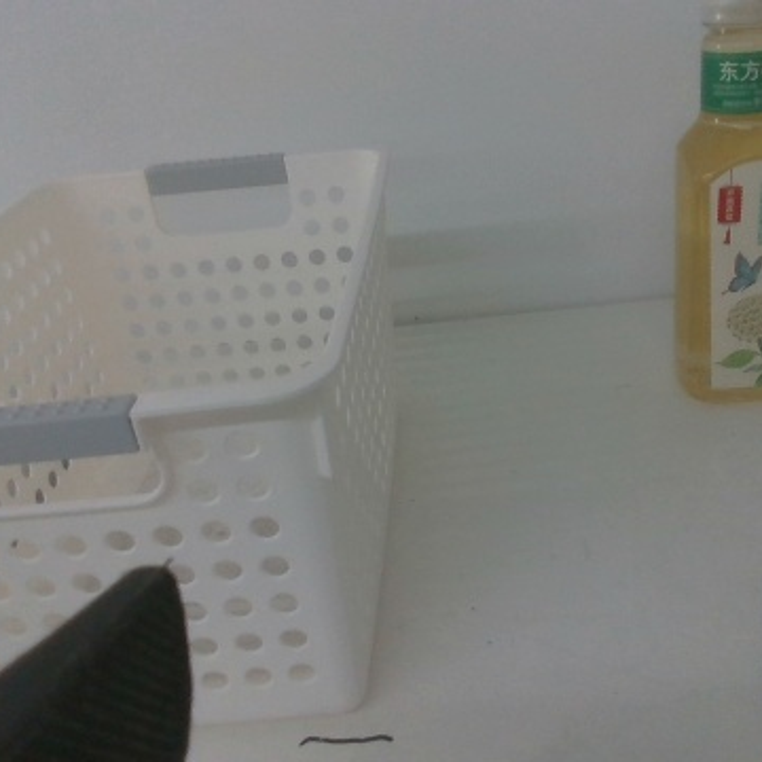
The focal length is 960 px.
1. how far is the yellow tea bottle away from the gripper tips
36.7 centimetres
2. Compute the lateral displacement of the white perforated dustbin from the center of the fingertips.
10.3 centimetres to the left
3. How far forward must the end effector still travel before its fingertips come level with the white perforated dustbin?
15.0 centimetres
